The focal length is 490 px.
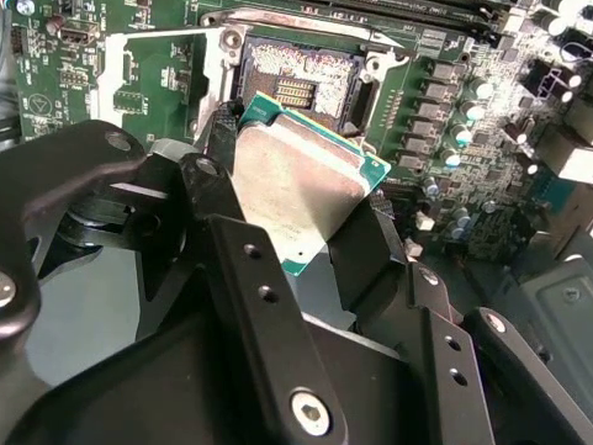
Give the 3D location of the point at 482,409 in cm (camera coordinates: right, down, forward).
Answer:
(3.0, 3.0, 8.2)

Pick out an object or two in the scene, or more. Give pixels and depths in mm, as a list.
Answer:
- cpu cover (132, 67): 238 mm

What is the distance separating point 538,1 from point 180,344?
23.7cm

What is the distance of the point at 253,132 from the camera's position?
0.13 metres

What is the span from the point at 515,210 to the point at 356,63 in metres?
0.14

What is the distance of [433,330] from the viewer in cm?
9.7

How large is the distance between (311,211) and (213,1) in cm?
13.2

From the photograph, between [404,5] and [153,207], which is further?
[404,5]

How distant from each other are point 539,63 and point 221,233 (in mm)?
223

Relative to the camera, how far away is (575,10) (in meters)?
0.23

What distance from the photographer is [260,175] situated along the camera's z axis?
0.14 metres

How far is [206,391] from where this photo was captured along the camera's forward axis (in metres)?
0.07

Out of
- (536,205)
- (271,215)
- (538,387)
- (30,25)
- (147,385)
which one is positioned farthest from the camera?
(536,205)

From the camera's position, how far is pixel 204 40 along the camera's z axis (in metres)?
0.23

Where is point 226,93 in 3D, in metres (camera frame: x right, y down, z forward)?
(-0.036, -0.065, 0.242)

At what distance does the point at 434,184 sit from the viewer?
28.2 centimetres

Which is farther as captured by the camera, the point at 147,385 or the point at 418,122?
the point at 418,122

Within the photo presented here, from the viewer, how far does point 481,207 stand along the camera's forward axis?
11.81 inches
